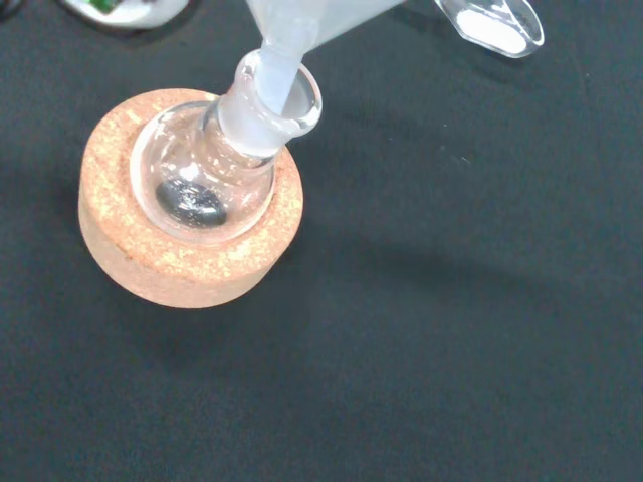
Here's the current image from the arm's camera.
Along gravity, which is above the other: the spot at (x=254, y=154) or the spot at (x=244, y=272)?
The spot at (x=254, y=154)
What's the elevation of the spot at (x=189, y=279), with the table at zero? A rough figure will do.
1 inch
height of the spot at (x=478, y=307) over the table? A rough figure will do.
0 inches
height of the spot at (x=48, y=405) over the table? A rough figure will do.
0 inches
